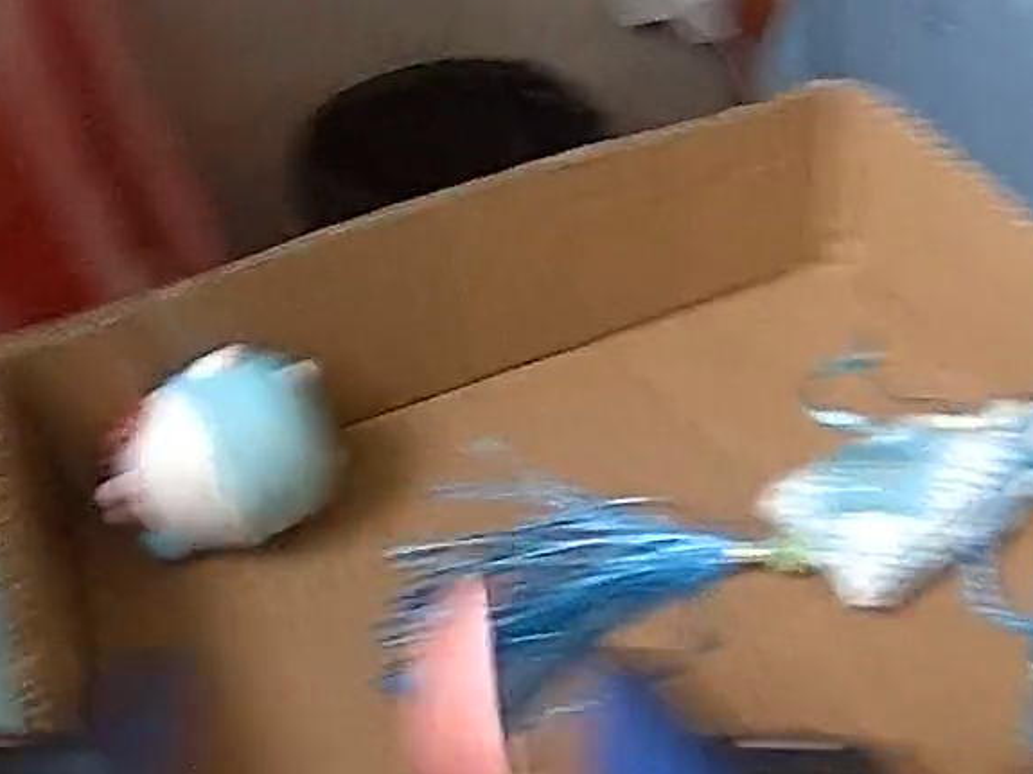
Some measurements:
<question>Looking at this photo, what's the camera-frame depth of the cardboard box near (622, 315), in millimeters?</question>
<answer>383 mm.</answer>
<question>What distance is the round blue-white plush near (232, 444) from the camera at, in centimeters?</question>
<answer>31.3 cm.</answer>
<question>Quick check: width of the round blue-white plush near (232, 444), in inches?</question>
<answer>2.2 in.</answer>
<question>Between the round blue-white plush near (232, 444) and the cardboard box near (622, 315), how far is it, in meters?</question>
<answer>0.130 m.</answer>
